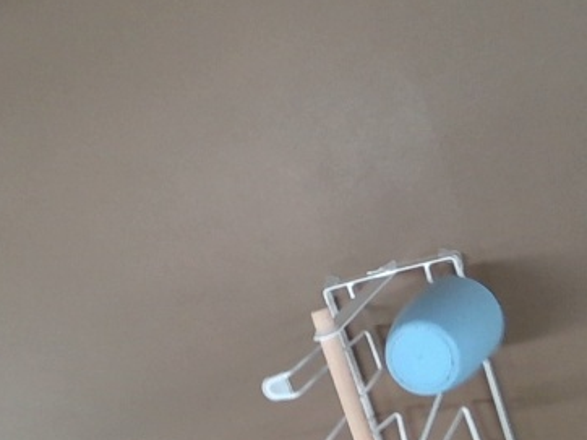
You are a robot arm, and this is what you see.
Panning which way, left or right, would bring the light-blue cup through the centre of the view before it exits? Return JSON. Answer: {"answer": "right"}
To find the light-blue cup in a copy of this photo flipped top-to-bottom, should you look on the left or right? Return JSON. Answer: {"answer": "right"}
